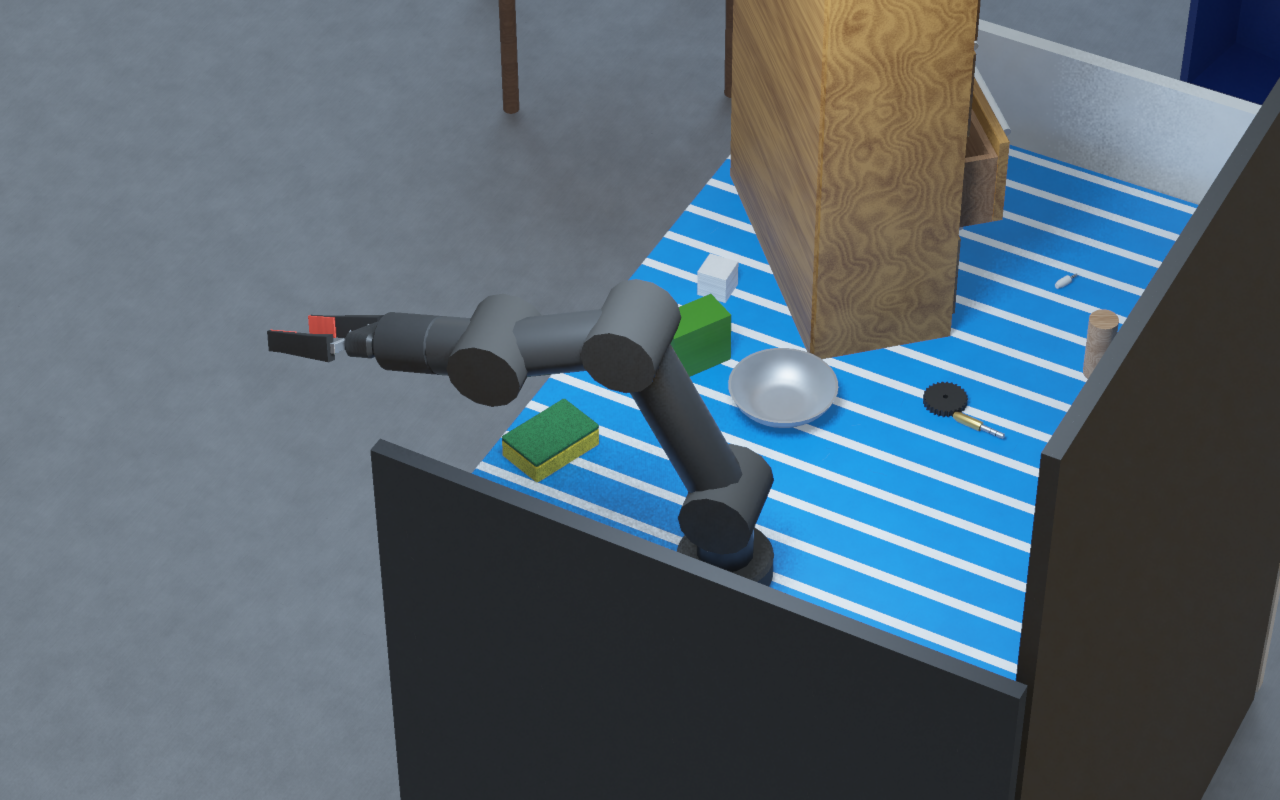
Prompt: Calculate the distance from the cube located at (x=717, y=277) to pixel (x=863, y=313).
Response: ~19 cm

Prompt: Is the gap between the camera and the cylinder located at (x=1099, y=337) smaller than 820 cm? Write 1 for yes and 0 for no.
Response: 1

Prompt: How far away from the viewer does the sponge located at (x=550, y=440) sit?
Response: Looks like 371 cm.

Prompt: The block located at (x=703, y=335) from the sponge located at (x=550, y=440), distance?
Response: I'd say 23 cm.

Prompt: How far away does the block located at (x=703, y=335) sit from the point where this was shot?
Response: About 380 cm from the camera.

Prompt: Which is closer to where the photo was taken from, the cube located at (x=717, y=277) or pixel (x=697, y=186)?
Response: Pretty sure it's the cube located at (x=717, y=277).

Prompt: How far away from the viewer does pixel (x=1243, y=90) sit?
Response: The depth is 556 cm.

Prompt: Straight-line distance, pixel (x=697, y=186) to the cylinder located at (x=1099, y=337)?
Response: 171 cm or so.

